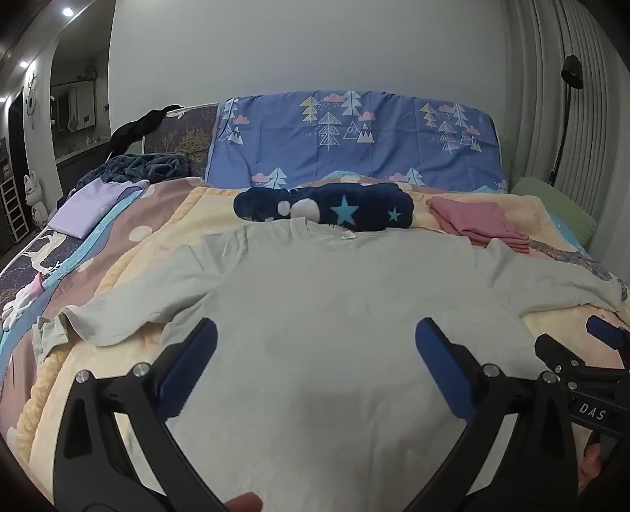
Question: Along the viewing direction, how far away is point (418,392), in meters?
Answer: 0.180

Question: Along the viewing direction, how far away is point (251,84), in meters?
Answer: 1.026

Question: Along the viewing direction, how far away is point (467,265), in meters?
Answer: 0.330

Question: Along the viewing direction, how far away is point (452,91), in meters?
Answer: 1.003

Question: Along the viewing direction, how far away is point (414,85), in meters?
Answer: 1.009

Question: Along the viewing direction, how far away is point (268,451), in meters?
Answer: 0.139

